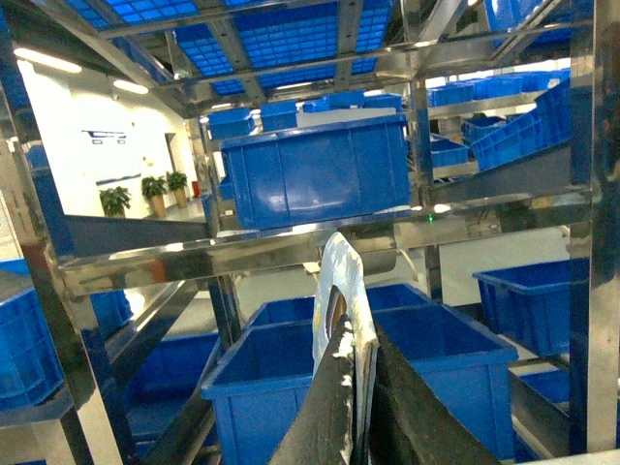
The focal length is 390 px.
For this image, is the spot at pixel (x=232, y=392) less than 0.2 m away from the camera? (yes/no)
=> No.
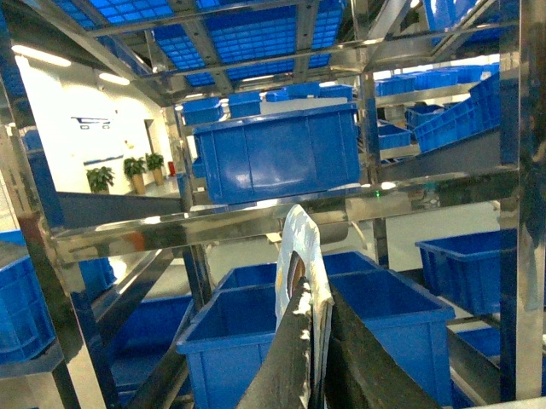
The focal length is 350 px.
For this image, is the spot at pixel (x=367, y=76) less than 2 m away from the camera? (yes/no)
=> Yes.
